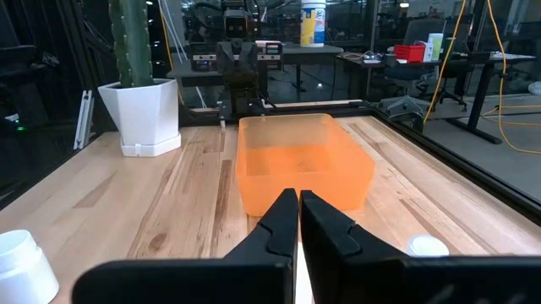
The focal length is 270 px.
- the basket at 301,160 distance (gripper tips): 16.6 in
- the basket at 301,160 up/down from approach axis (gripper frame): down by 5.7 in
